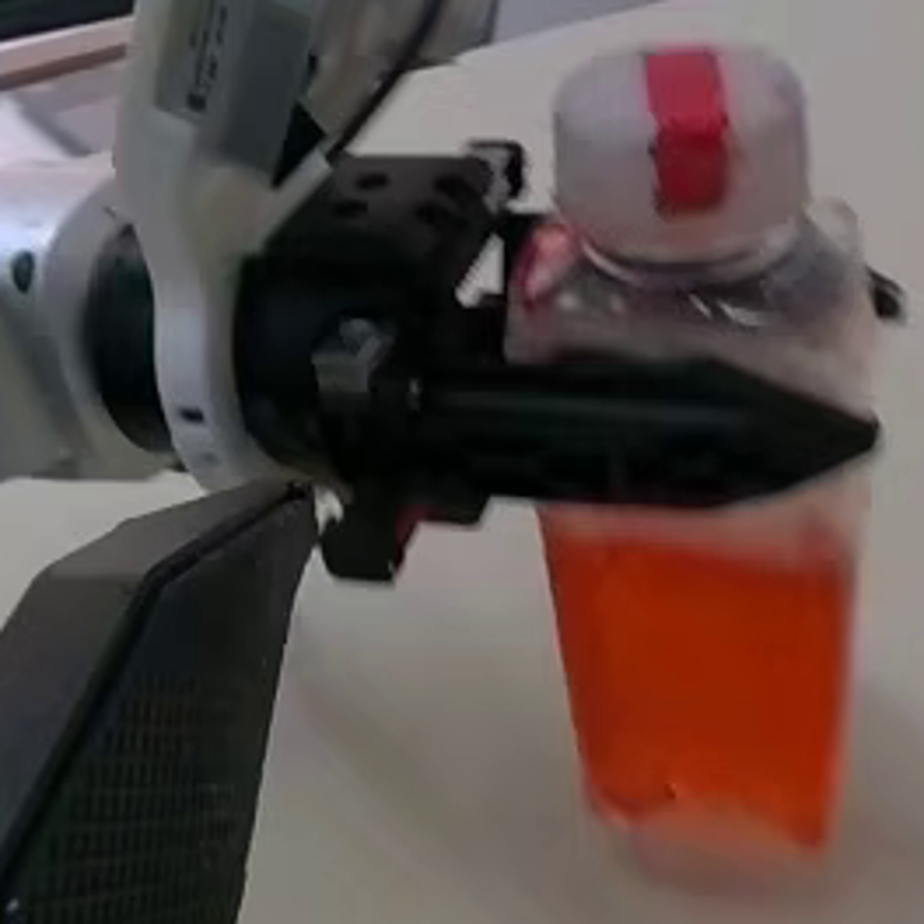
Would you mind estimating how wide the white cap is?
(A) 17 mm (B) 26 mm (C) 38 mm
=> C
